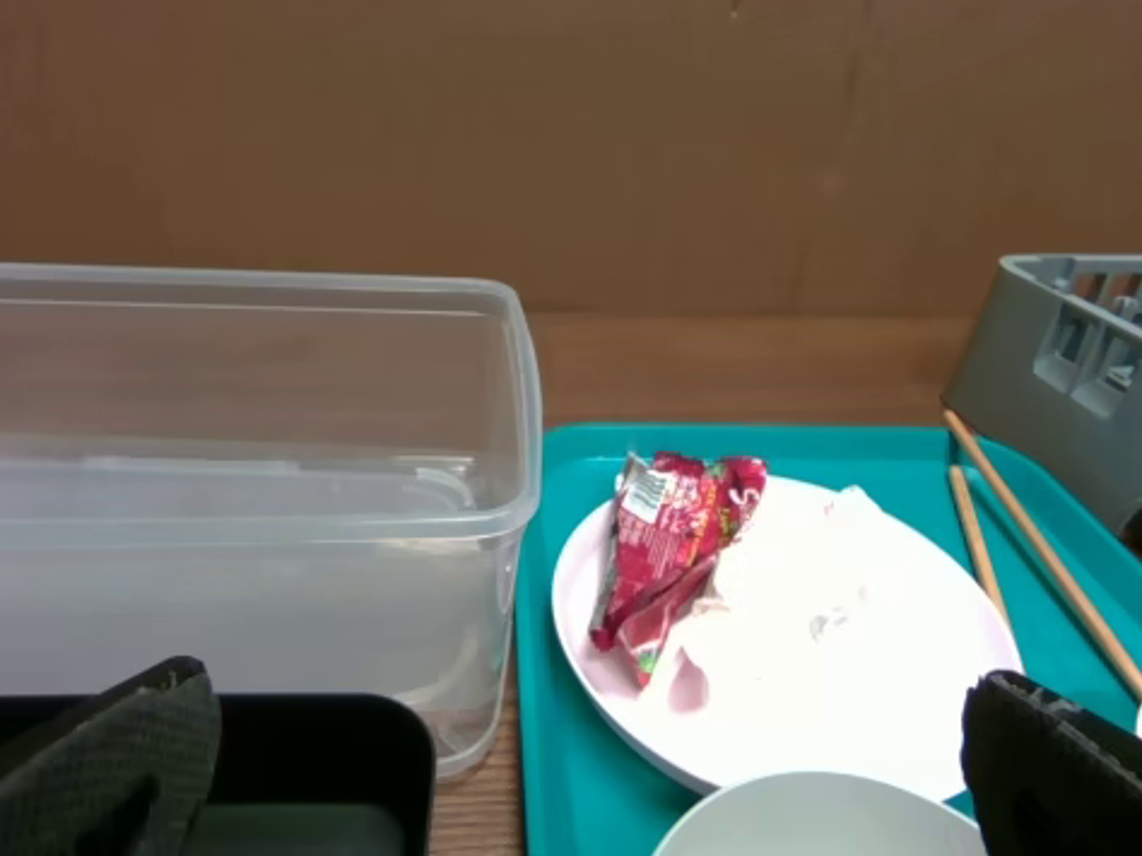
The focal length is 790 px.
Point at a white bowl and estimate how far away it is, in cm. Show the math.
Pixel: (798, 811)
Edge pixels: (687, 813), (957, 813)
Size in the image = 957 − 687 = 270 px
Real size ≈ 7.6 cm
Depth = focal length × real size ÷ size in the image = 790 × 7.6 ÷ 270 = 22.2 cm
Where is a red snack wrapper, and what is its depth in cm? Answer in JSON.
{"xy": [685, 502], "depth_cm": 35.5}
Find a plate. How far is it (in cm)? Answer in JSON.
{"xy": [933, 637], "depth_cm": 33.0}
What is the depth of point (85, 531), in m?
0.20
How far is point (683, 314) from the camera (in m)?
0.63
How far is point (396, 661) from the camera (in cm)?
23.8
